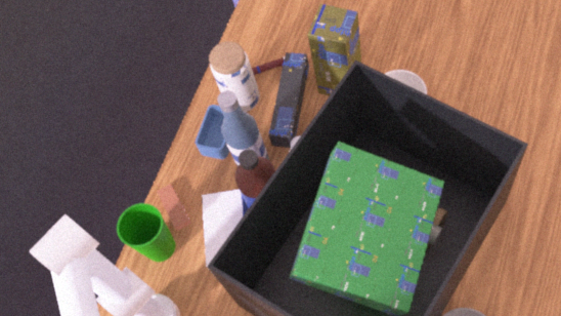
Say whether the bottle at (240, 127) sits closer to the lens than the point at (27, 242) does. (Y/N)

Y

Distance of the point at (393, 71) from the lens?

The depth of the point at (393, 71) is 1.31 metres.

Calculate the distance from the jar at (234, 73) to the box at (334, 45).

The Euclidean distance from the jar at (234, 73) to the box at (334, 45) measures 0.19 metres.

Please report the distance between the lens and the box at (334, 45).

The box at (334, 45) has a depth from the camera of 1.18 metres.

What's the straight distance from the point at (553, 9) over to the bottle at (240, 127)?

The bottle at (240, 127) lies at a distance from the point at (553, 9) of about 0.69 metres.

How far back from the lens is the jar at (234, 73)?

The jar at (234, 73) appears at a camera distance of 1.23 metres.

